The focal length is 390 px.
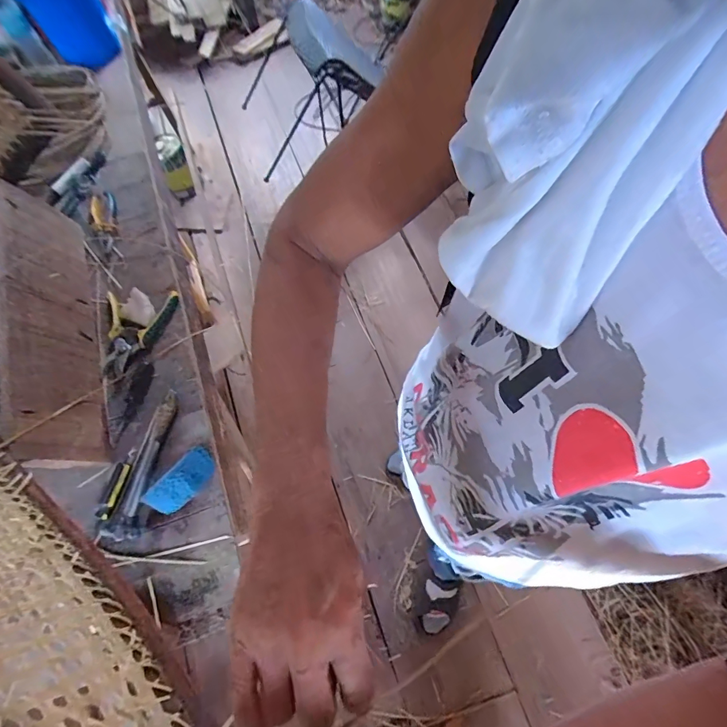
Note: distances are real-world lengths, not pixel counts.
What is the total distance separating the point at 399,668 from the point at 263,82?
2.06 meters

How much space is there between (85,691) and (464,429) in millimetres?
346

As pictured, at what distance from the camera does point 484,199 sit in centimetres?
21.2

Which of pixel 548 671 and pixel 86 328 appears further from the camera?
pixel 548 671

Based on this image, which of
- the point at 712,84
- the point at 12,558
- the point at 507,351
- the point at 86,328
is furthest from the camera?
the point at 86,328

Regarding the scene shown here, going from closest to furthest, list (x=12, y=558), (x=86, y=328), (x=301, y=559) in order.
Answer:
1. (x=301, y=559)
2. (x=12, y=558)
3. (x=86, y=328)

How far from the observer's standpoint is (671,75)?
0.13m

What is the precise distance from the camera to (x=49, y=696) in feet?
0.90

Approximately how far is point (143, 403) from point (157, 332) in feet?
0.44

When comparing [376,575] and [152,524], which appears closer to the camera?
[152,524]

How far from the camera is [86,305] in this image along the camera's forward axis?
725mm

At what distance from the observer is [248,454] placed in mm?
906

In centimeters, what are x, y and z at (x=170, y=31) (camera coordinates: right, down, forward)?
(-87.8, -151.0, 177.3)

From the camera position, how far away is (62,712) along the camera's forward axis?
0.27 m

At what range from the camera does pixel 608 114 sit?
144mm

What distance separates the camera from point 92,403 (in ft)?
2.10

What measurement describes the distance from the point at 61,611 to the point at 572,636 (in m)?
1.35

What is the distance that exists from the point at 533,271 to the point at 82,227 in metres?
0.91

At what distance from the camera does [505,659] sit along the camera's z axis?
1128 mm

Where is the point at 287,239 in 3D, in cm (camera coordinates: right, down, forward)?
(-6.6, -10.8, 34.0)

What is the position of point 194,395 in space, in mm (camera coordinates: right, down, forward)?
(-296, 56, 683)

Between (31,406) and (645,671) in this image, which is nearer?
(31,406)

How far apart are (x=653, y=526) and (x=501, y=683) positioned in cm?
117.1
